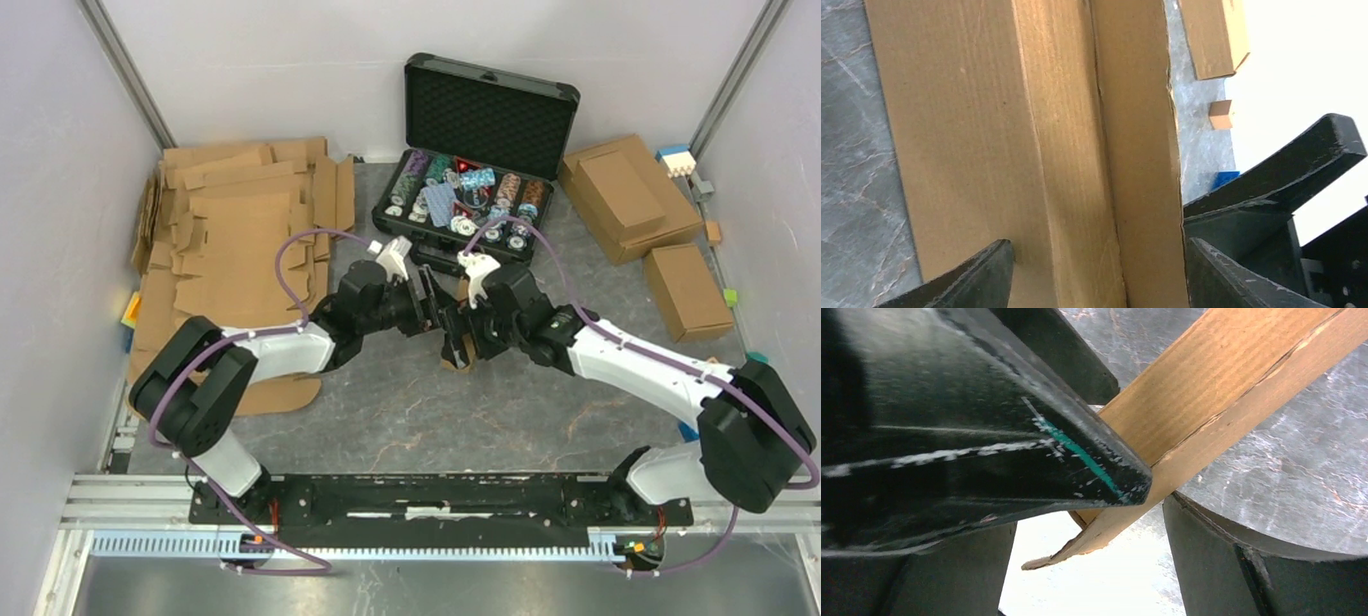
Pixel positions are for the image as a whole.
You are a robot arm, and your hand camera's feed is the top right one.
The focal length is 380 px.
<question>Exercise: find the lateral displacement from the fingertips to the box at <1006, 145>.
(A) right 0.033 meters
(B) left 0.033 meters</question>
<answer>(B) left 0.033 meters</answer>
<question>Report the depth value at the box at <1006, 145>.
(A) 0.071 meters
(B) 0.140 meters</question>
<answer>(B) 0.140 meters</answer>
